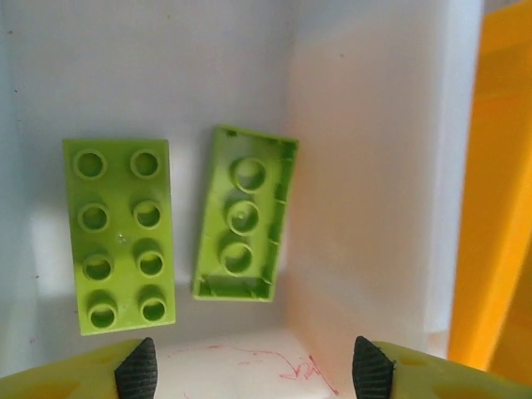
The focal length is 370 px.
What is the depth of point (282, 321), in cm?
16.5
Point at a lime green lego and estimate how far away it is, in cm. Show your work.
Pixel: (117, 177)
Opposite edges: (115, 140), (127, 329)
Size in the image = √((127 − 115)² + (329 − 140)²) = 189 px
Actual size ≈ 6.3 cm
Distance from the camera = focal length × actual size / size in the image = 370 × 6.3 / 189 = 12.3 cm
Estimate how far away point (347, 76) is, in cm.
11.2
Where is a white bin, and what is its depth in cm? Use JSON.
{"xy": [130, 53], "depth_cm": 12.7}
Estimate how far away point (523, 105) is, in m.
0.094
